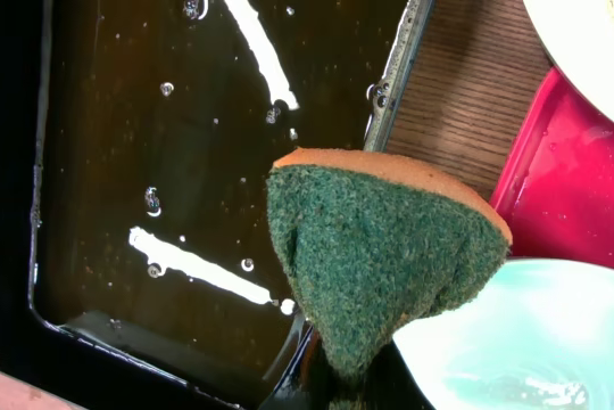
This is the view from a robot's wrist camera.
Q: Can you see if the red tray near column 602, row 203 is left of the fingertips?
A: nope
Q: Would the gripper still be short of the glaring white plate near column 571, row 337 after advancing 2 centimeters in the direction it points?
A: yep
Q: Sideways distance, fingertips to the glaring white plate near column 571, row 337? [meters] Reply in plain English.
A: The off-center distance of the glaring white plate near column 571, row 337 from the gripper centerline is 0.098 meters right.
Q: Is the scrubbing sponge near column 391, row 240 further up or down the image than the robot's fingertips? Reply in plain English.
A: The scrubbing sponge near column 391, row 240 is further up in the image.
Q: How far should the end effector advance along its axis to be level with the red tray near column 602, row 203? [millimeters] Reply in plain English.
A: Measured along the approach axis, the fingertips are short of the red tray near column 602, row 203 by 74 millimeters.
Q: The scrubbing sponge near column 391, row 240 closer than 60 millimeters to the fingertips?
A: yep
